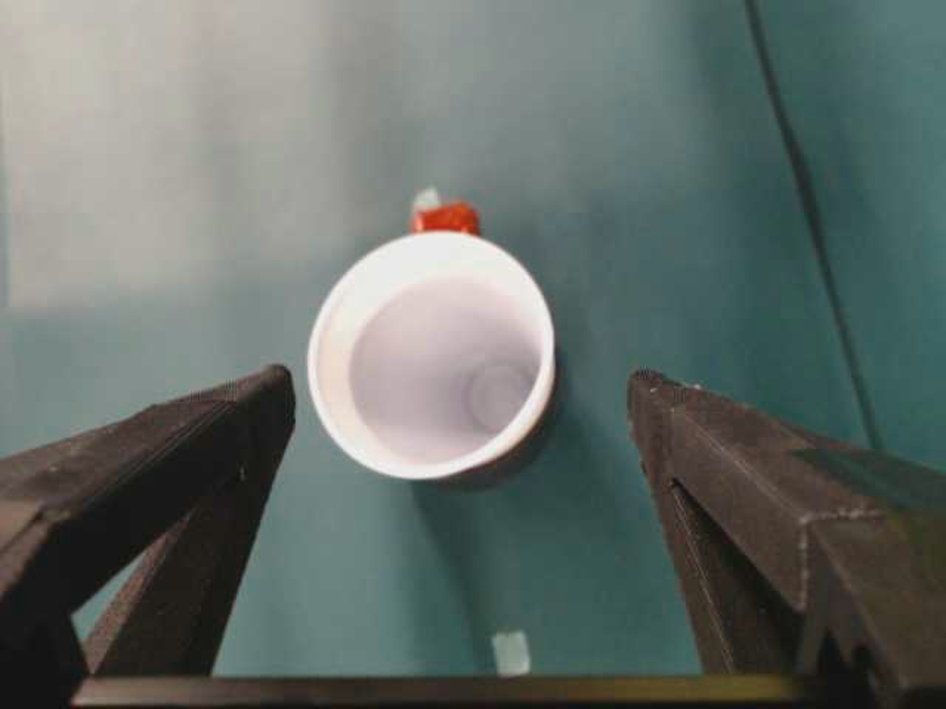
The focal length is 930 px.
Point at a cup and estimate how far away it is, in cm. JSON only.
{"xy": [432, 356], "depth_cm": 34.8}
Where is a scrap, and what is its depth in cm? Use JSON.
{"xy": [510, 650], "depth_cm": 35.0}
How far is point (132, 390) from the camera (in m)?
0.39
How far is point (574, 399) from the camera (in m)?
0.37
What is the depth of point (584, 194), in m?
0.39
